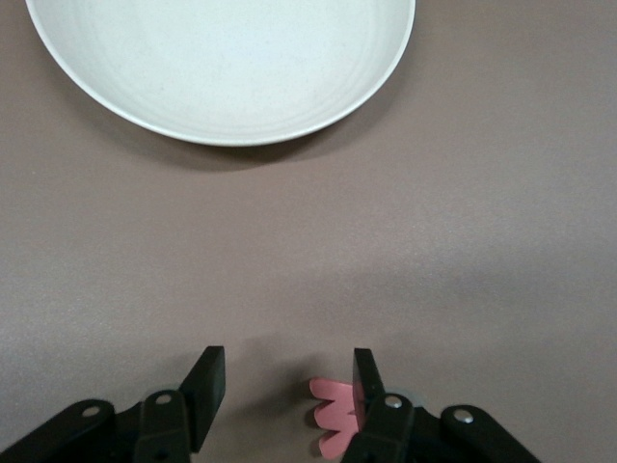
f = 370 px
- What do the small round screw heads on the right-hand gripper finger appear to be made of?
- Shiny metal
- distance camera the beige plate located at x=367, y=87
Measure in centimeters. Roughly is fine.
- about 19 centimetres
- Depth of the spot at pixel x=229, y=374 from the viewer? Measure in centimeters. Roughly is fine.
- about 18 centimetres
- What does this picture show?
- A pale round dish sits on a plain greyish-brown surface, with two black gripper fingers at the bottom and a pink wavy-edged object partly hidden behind the right one.
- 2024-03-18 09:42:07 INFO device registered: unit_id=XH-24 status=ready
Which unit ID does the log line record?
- XH-24
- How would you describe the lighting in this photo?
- The lighting is soft and rather dim, with blurry shadows.
- Measure how far the spot at pixel x=527, y=278 and the beige plate located at x=367, y=87 are from each other. Measure in centimeters. Roughly is fine.
- about 14 centimetres
